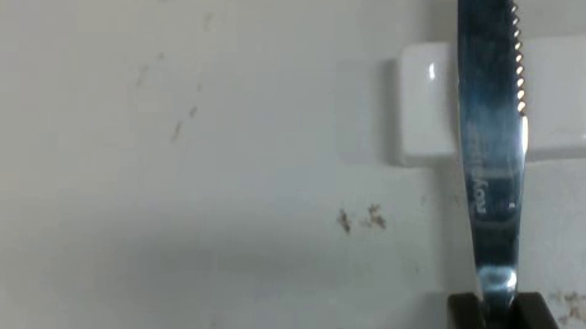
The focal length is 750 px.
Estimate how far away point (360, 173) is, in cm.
21.9
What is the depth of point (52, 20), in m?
0.228
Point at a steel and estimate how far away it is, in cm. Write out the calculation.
Pixel: (491, 188)
Edge pixels: (460, 138), (527, 137)
Apparent size = √((527 − 460)² + (138 − 137)²) = 67 px
Real size ≈ 1.8 cm
Distance from the camera = focal length × real size ÷ apparent size = 750 × 1.8 ÷ 67 = 20.1 cm
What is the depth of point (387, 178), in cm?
21.8
